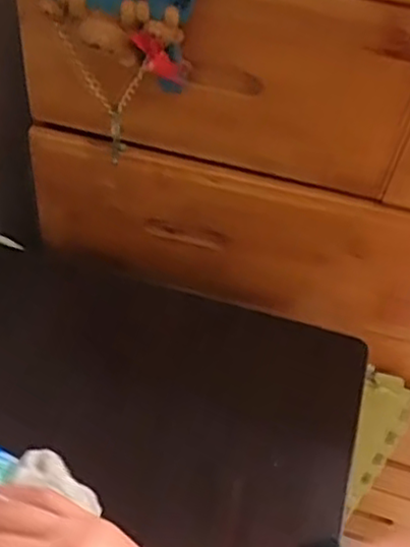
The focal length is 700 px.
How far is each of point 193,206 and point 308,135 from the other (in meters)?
0.156

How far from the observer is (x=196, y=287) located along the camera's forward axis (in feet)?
2.942

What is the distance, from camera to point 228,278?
866 millimetres

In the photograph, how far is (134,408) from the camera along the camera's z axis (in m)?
0.683

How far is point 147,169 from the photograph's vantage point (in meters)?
0.757

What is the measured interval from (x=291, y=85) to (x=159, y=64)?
0.405 feet

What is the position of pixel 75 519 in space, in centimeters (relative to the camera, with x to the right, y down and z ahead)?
(-6.7, 12.7, 34.9)

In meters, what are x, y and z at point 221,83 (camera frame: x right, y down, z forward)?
(0.014, -0.175, 0.664)

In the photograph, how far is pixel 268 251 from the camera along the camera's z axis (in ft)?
2.676

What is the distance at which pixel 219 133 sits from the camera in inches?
27.86

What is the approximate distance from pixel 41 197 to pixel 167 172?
0.170 meters

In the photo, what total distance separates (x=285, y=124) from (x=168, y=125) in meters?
0.115

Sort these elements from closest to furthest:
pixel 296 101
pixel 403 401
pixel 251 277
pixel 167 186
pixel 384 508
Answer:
pixel 296 101 → pixel 167 186 → pixel 251 277 → pixel 403 401 → pixel 384 508

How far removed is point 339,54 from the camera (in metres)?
0.618

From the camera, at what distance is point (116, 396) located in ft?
2.231

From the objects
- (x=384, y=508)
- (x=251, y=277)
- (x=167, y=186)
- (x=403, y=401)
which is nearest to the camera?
(x=167, y=186)

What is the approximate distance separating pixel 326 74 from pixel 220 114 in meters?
0.108

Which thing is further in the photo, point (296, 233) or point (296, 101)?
point (296, 233)

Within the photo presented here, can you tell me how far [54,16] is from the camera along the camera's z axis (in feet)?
2.057

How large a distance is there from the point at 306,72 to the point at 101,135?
22.7 centimetres

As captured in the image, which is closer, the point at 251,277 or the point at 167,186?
the point at 167,186

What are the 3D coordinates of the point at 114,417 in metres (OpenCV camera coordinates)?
(-0.089, 0.141, 0.668)

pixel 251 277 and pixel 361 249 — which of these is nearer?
pixel 361 249
